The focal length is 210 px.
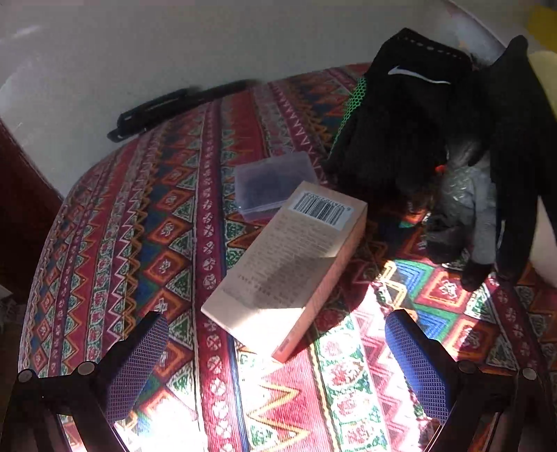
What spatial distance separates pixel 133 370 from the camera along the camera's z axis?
0.053 metres

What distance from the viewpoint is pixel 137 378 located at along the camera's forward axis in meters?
0.053

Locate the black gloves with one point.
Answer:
(434,132)

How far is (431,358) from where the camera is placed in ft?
0.178

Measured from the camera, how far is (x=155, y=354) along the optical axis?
0.228 feet

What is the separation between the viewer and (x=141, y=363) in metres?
0.059

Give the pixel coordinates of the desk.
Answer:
[167, 222]

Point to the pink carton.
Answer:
[285, 267]
